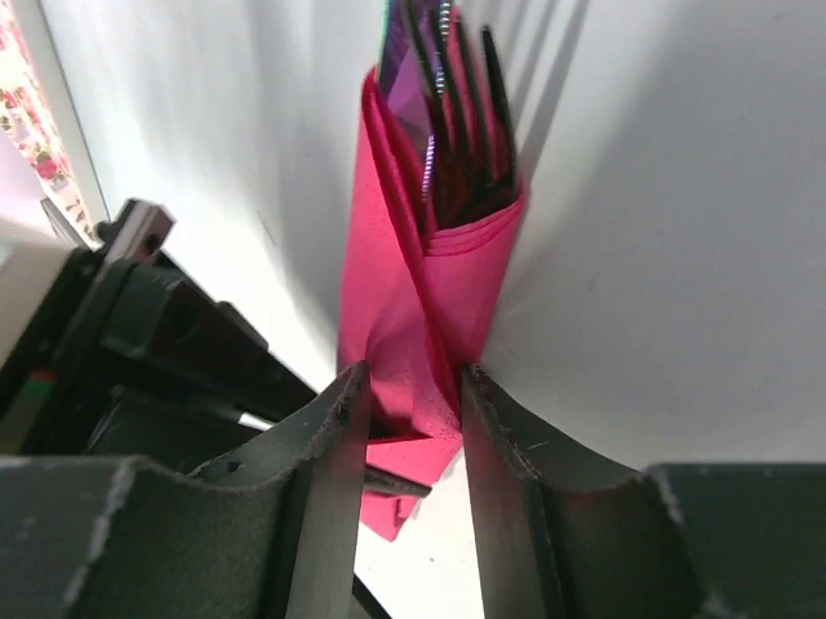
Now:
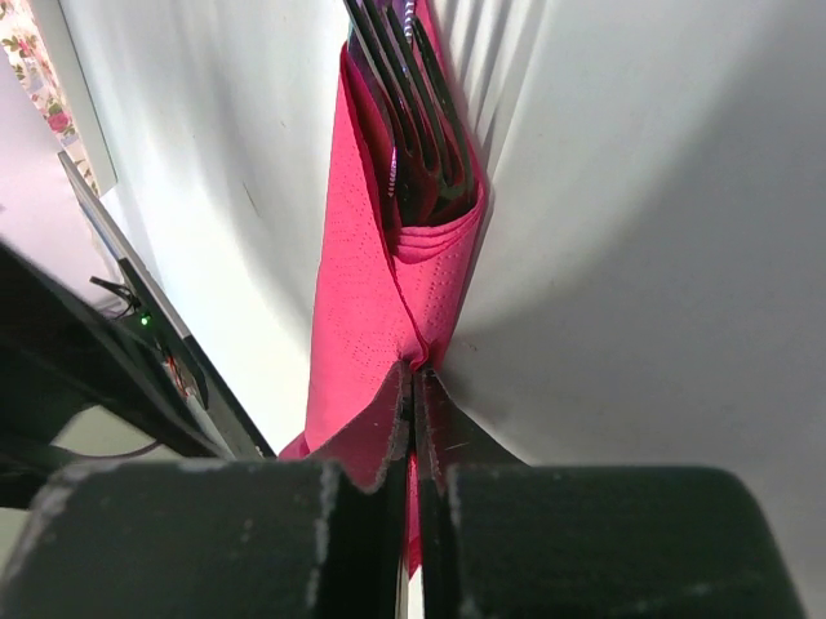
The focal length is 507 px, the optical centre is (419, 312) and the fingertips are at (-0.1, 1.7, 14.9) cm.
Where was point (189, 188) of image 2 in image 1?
[198, 222]
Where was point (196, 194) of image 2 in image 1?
[207, 226]
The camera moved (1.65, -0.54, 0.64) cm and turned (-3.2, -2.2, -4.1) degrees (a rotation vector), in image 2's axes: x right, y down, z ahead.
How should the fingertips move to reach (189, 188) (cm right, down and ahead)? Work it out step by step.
Same point in image 1: (198, 222)
Lens distortion: small
Corrected for the turn = (198, 222) rotated by (3.2, 2.2, 4.1) degrees = (226, 179)
Shift in x = 226 - 189 = 37 px
Pixels from centre = 226 - 419 = -193 px
Depth = (focal length * move right - pixels from centre * move ahead) / shift = (507 * 1.65 - (-193) * 0.64) / 37 = (836.55 - (-123.52)) / 37 = 960.07 / 37 = 25.9 cm
Right of the camera = (x - centre x) * depth / focal length = (189 - 419) * 25.9 / 507 = -11.7 cm
Down from the camera = (y - centre y) * depth / focal length = (188 - 312) * 25.9 / 507 = -6.3 cm
Offset = (right, down, depth) - fingertips = (-11.7, -6.3, 25.9) - (-0.1, 1.7, 14.9) = (-11.6, -8.0, 11.0) cm
Would the fingertips close on that exact spot? no
